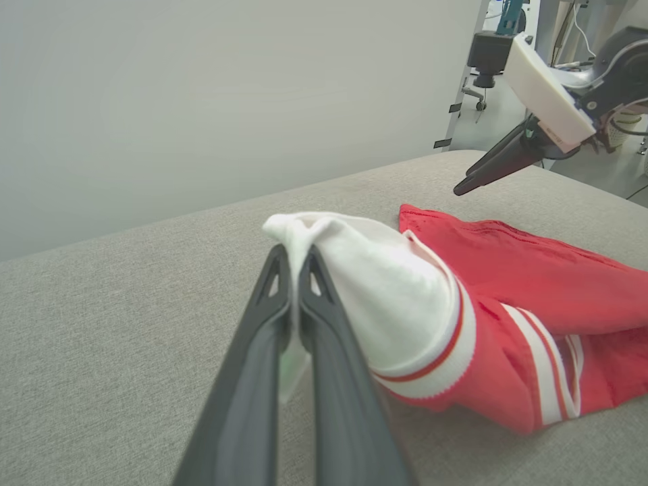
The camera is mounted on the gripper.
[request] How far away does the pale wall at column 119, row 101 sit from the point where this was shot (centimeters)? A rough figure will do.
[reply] 47
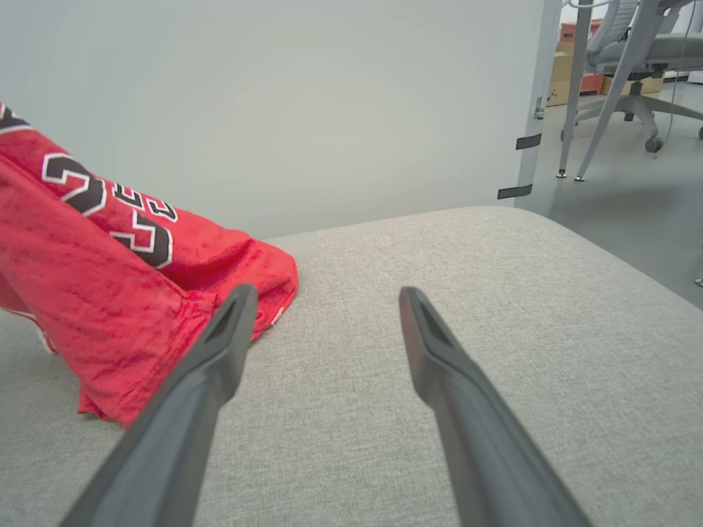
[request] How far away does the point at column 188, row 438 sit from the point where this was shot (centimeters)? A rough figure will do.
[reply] 6
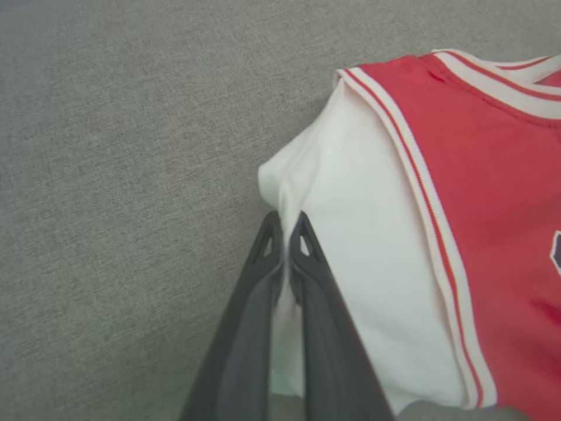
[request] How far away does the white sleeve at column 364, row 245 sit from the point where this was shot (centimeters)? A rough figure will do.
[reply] 13
